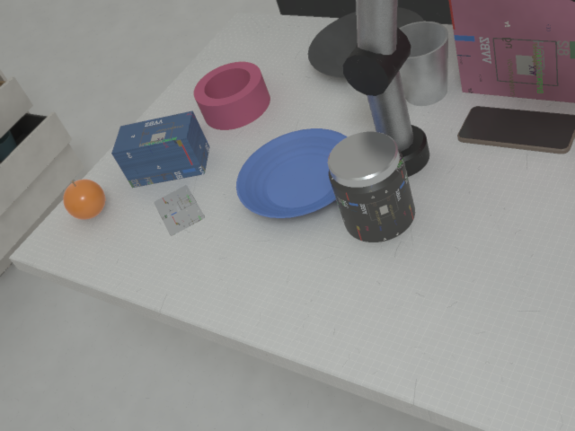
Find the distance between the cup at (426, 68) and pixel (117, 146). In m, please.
0.450 m

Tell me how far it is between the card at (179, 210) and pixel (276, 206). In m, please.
0.150 m

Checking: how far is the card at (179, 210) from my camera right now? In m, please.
1.026 m

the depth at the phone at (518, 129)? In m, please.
0.934 m

